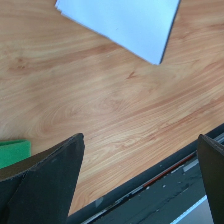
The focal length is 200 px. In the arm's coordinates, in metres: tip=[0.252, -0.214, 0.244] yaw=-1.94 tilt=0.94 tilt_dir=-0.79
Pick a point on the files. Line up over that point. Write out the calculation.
Files: pixel (126, 21)
Going straight down, the gripper lands at: (74, 119)
Error right in the image ≈ 0.099 m
Error up in the image ≈ 0.190 m
Image right, in the arm's axes = (cos(yaw), sin(yaw)) = (cos(-1.94), sin(-1.94)) = (-0.361, -0.933)
Image up, in the arm's axes = (-sin(yaw), cos(yaw)) = (0.933, -0.361)
Move = error right × image right + error up × image up = 0.099 × (-0.361, -0.933) + 0.190 × (0.933, -0.361) = (0.142, -0.161) m
Target = tip + move = (0.252, -0.214) + (0.142, -0.161) = (0.394, -0.375) m
Distance to move = √(0.142² + (-0.161)²) = 0.215 m
Already lined up (within 0.02 m)? 0.215 ≥ 0.02, so no
